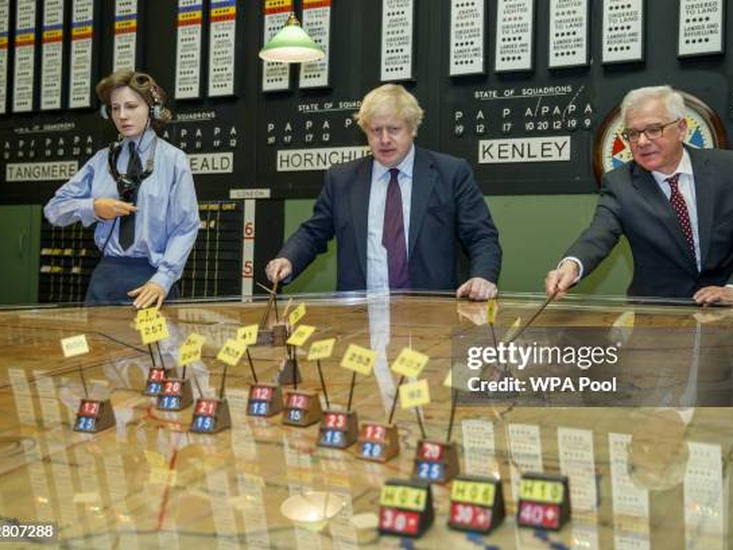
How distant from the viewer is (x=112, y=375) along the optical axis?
1.24 metres

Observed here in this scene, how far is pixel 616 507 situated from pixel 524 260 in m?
2.60

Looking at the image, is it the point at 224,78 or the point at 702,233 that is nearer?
the point at 702,233

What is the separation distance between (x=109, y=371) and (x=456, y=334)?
648 millimetres

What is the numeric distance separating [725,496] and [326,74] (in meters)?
3.15

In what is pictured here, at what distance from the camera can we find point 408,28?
3414 mm

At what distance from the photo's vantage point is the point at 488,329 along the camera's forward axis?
5.05ft

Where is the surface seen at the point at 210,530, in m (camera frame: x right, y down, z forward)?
(-0.13, 0.21, 0.63)

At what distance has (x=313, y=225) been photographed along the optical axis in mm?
2669

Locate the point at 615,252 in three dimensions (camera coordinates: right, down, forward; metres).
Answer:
(0.97, -0.09, 3.06)

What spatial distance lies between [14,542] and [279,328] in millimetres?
972

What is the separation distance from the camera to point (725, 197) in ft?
7.15

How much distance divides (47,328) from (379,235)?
1092 millimetres

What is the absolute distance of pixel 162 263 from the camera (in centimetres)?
220

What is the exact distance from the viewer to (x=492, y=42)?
10.7ft

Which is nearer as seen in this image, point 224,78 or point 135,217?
point 135,217

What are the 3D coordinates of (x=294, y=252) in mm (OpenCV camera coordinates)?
(-233, -72, 2539)

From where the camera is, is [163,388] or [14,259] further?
[14,259]

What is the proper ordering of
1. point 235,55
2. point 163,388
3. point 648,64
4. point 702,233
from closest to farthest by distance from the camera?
1. point 163,388
2. point 702,233
3. point 648,64
4. point 235,55

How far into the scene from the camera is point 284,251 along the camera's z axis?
8.34 ft

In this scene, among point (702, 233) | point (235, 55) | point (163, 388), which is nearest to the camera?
point (163, 388)

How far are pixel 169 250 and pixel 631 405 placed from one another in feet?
5.06

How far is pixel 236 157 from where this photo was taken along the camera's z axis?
3.84 metres
